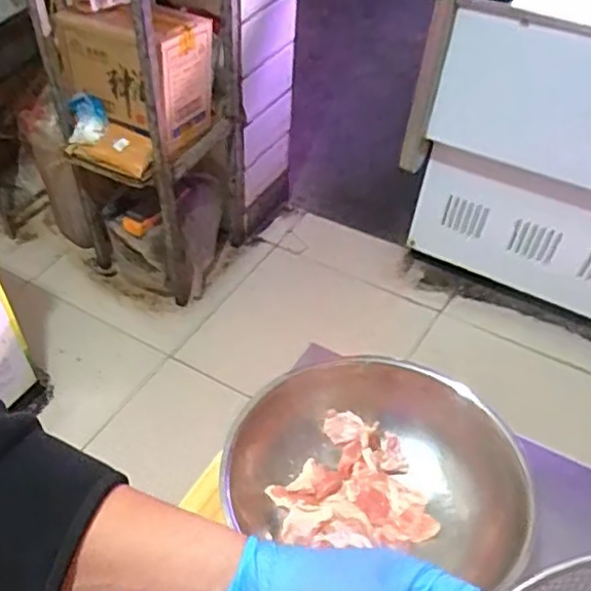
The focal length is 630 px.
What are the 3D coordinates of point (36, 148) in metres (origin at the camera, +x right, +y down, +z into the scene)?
(-0.767, -0.410, 1.853)

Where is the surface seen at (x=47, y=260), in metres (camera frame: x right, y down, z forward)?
(-0.827, -0.100, 2.043)

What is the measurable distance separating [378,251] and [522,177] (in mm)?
474

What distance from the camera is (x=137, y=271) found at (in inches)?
73.79

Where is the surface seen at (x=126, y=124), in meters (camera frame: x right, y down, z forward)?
(-0.442, -0.415, 1.654)

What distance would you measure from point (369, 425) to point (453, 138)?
1.27 metres

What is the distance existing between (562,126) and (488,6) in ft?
1.16

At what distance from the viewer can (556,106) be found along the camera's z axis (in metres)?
1.70

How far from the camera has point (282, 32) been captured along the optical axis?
1.93 metres

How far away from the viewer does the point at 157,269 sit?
6.017 feet

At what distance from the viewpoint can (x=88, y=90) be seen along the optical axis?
1.67 meters

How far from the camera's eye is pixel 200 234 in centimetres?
188.8

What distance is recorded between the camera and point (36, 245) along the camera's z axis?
206.4 centimetres

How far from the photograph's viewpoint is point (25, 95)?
207.6 centimetres

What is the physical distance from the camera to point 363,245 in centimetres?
212.9

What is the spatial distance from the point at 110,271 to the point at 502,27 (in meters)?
1.22

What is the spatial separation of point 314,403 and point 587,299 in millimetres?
1413

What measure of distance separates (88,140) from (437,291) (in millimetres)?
1096
